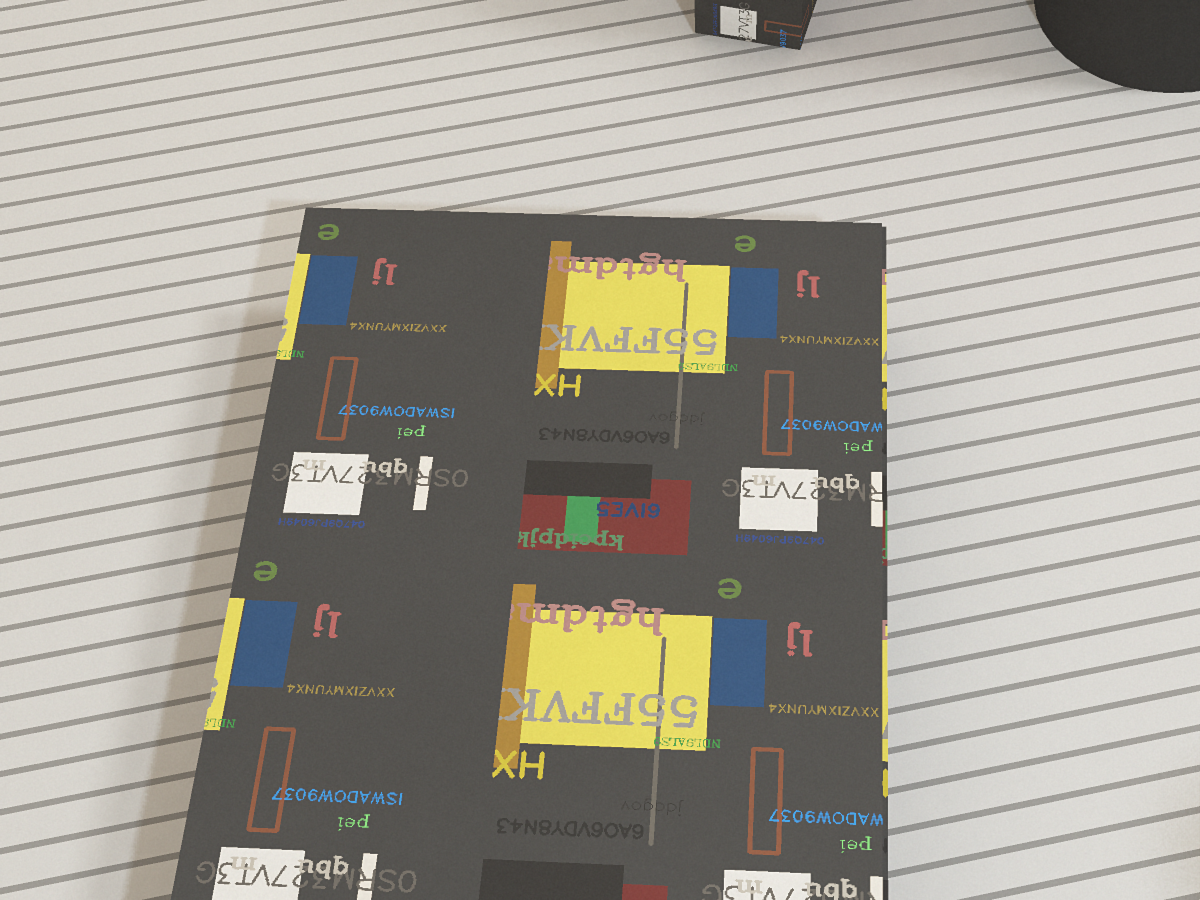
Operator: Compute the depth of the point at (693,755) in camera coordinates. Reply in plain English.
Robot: 436 millimetres, roughly.
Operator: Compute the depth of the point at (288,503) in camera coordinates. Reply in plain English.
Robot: 474 millimetres, roughly.
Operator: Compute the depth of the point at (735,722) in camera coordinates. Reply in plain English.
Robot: 440 millimetres, roughly.
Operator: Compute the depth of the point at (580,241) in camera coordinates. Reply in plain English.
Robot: 513 millimetres, roughly.
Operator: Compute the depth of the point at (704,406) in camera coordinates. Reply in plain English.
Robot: 485 millimetres, roughly.
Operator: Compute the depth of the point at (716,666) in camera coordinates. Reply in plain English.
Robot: 448 millimetres, roughly.
